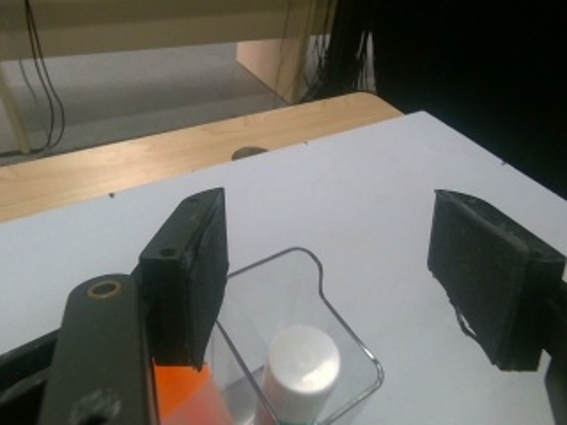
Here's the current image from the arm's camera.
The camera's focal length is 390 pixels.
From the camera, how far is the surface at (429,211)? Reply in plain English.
Roughly 35.6 cm from the viewpoint.
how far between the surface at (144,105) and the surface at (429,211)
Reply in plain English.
Straight line: 161.1 cm.
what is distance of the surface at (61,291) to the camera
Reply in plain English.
About 24.9 cm from the camera.
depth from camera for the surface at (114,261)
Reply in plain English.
The camera is 27.0 cm from the surface at (114,261).
